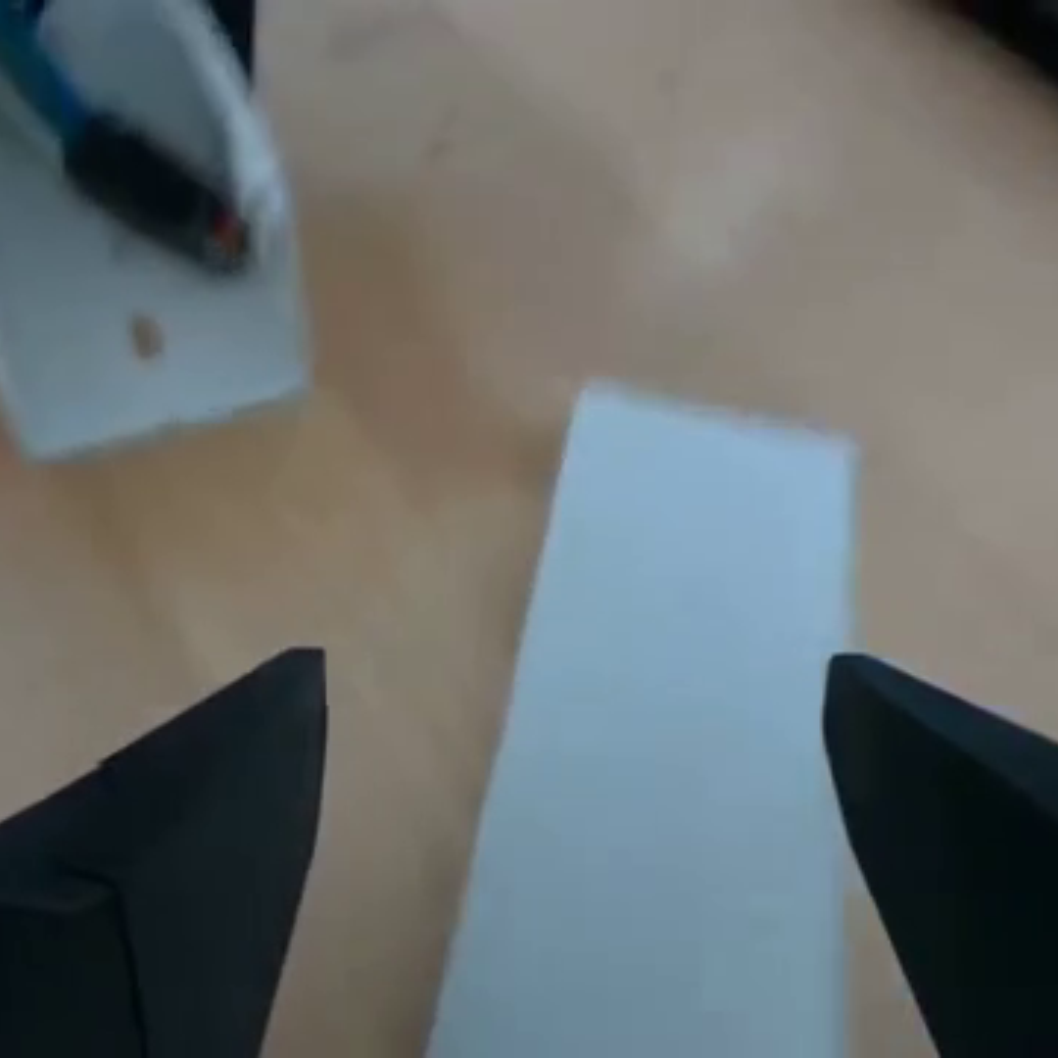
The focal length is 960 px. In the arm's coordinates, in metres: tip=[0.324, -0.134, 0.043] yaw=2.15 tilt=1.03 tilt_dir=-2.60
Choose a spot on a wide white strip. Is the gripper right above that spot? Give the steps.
Wide white strip: at (648, 936)
Where the gripper would land: (520, 828)
Offset right in the image ~ 0.019 m
Offset up in the image ~ -0.013 m
Image right, in the arm's axes = (cos(yaw), sin(yaw)) = (cos(2.15), sin(2.15)) = (-0.547, 0.837)
Image up, in the arm's axes = (-sin(yaw), cos(yaw)) = (-0.837, -0.547)
Move = offset right * image right + offset up * image up = 0.019 * (-0.547, 0.837) + (-0.013) * (-0.837, -0.547) = (0.000, 0.023) m
Goal = tip + move = (0.324, -0.134) + (0.000, 0.023) = (0.324, -0.111) m
Length of the move = sqrt(0.000**2 + 0.023**2) = 0.023 m
Lined up (within 0.02 m)? 0.023 >= 0.02, so no
